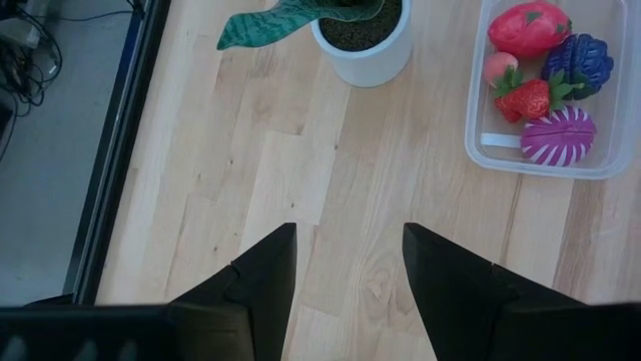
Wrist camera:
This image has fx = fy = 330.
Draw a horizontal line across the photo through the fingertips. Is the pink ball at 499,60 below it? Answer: No.
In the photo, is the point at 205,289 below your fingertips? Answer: Yes.
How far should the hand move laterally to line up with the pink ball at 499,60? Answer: Right by 15.6 cm.
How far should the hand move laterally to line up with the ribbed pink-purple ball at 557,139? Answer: Right by 19.0 cm.
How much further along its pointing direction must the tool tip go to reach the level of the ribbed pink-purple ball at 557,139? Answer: 17.5 cm.
